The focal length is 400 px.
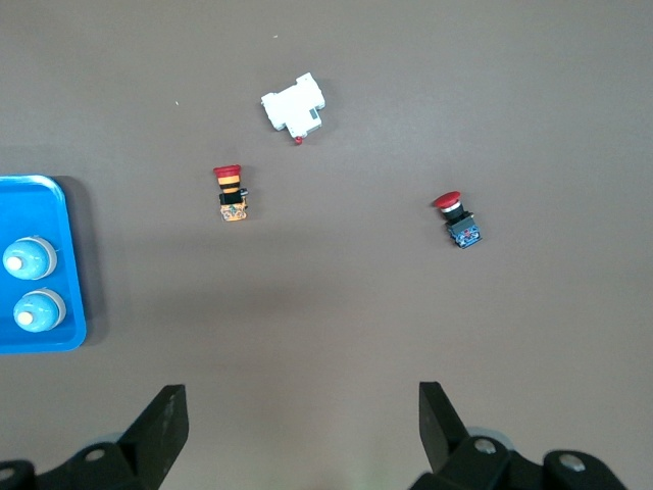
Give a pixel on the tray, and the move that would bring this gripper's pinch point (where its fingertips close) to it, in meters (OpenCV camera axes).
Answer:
(72, 265), offset (-0.360, -0.032, 0.403)

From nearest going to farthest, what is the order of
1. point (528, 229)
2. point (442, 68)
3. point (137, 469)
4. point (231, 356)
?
1. point (137, 469)
2. point (442, 68)
3. point (528, 229)
4. point (231, 356)

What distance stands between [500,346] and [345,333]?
24.6 centimetres

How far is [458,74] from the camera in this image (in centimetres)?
54.8

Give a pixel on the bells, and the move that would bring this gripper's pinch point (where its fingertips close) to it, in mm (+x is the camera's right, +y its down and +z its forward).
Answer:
(28, 259), offset (-417, -41, 392)

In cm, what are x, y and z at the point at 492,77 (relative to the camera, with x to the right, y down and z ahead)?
(22.9, -23.7, 54.8)

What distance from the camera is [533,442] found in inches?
25.60

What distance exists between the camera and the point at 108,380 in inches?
24.87

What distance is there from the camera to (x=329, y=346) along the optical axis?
0.621 meters

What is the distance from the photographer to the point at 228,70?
21.55 inches

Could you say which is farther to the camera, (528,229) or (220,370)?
(220,370)

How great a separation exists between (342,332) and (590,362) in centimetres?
40.0

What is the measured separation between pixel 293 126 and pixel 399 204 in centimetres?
18.9

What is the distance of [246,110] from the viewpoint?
557 millimetres

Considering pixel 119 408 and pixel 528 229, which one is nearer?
pixel 528 229

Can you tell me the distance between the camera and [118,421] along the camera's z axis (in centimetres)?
64.5

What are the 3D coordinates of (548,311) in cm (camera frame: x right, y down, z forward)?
(34.1, 10.1, 60.9)

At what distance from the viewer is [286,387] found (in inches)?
24.94

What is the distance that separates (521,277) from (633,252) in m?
0.170
